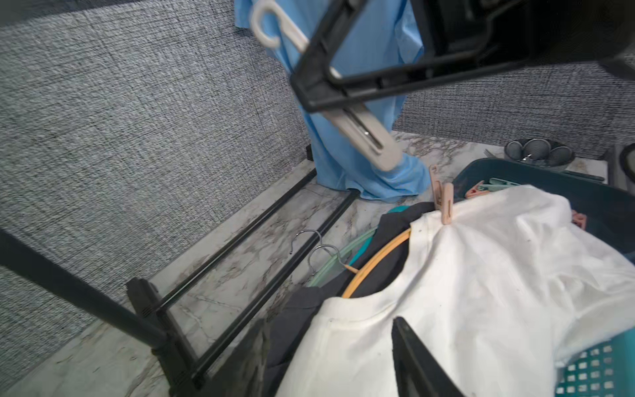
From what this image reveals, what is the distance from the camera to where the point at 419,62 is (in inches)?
2.98

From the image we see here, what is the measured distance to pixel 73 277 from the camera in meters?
0.23

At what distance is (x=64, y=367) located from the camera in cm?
37.2

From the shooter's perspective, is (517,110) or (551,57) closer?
(551,57)

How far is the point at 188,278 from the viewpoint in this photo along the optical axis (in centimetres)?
43.6

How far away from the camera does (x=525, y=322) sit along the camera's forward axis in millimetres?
206

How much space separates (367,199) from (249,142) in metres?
0.36

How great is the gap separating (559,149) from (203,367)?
760 mm

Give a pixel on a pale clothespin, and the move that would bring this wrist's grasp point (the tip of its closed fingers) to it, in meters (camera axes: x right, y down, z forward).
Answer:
(360, 134), offset (0.015, -0.077, -0.002)

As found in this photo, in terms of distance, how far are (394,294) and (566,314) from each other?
16.1 cm

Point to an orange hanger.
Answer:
[374, 265]

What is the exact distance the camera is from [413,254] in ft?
0.91

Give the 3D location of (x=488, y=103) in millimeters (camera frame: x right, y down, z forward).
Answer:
(470, -266, 635)

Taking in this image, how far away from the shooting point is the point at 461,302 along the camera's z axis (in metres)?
0.22

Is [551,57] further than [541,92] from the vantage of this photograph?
No

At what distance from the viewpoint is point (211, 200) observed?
586 millimetres

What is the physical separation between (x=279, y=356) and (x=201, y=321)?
24.5 centimetres

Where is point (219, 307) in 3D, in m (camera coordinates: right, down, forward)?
(-0.191, 0.177, 0.400)

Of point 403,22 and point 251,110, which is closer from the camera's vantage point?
point 403,22
